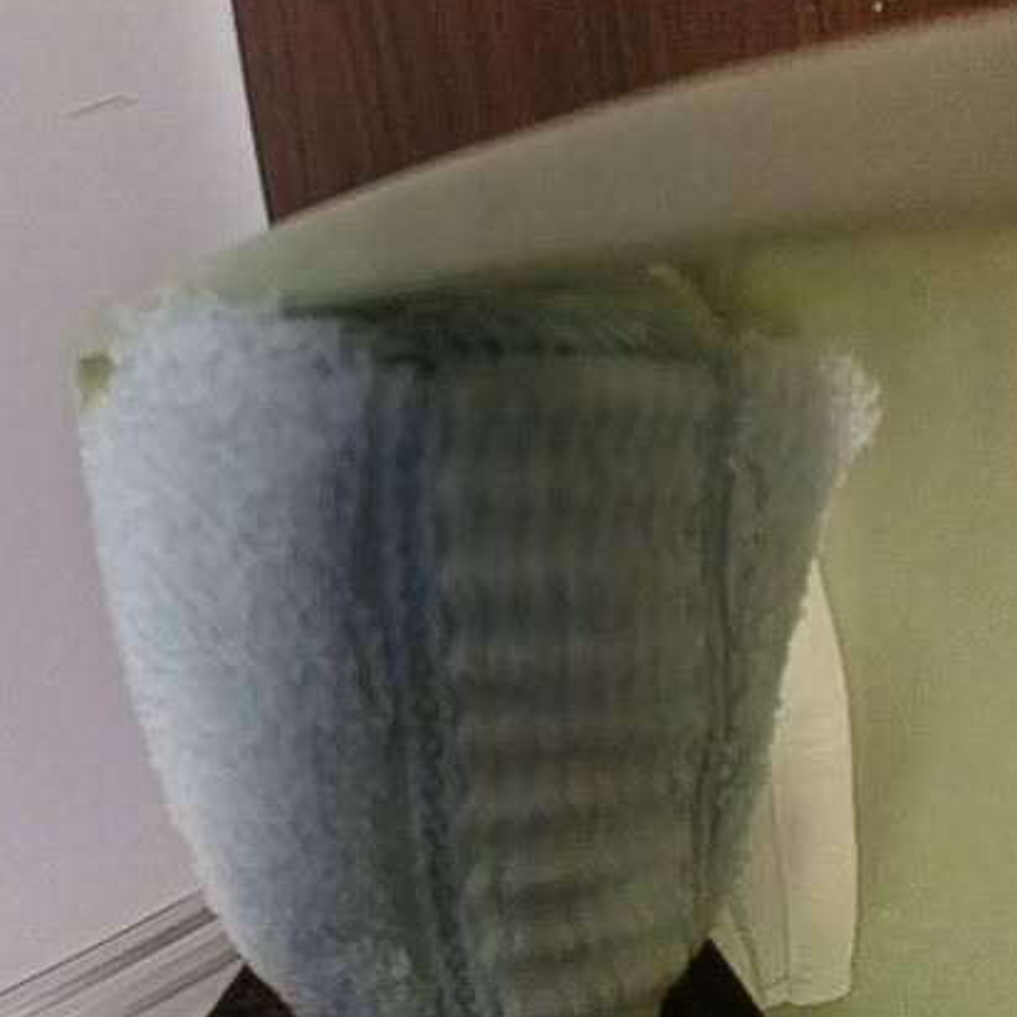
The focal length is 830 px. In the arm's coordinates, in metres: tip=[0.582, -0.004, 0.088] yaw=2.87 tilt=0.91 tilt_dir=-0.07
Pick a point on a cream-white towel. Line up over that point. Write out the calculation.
Cream-white towel: at (788, 924)
Where the gripper would land: (803, 661)
Error right in the picture: about 0.022 m
Error up in the picture: about -0.056 m
Picture right, in the arm's axes = (cos(yaw), sin(yaw)) = (cos(2.87), sin(2.87)) = (-0.963, 0.268)
Picture up, in the arm's axes = (-sin(yaw), cos(yaw)) = (-0.268, -0.963)
Move = error right * picture right + error up * picture up = 0.022 * (-0.963, 0.268) + (-0.056) * (-0.268, -0.963) = (-0.006, 0.060) m
Goal = tip + move = (0.582, -0.004) + (-0.006, 0.060) = (0.576, 0.056) m
Distance to move = sqrt((-0.006)^2 + 0.060^2) = 0.060 m
Lined up before moving (within 0.02 m)? 0.060 >= 0.02, so no
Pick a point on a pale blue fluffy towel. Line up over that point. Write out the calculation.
Pale blue fluffy towel: at (459, 560)
Where the gripper would land: (803, 661)
Error right in the picture: about 0.003 m
Error up in the picture: about 0.060 m
Picture right, in the arm's axes = (cos(yaw), sin(yaw)) = (cos(2.87), sin(2.87)) = (-0.963, 0.268)
Picture up, in the arm's axes = (-sin(yaw), cos(yaw)) = (-0.268, -0.963)
Move = error right * picture right + error up * picture up = 0.003 * (-0.963, 0.268) + 0.060 * (-0.268, -0.963) = (-0.019, -0.057) m
Goal = tip + move = (0.582, -0.004) + (-0.019, -0.057) = (0.563, -0.061) m
Distance to move = sqrt((-0.019)^2 + (-0.057)^2) = 0.060 m
Lined up before moving (within 0.02 m)? 0.060 >= 0.02, so no
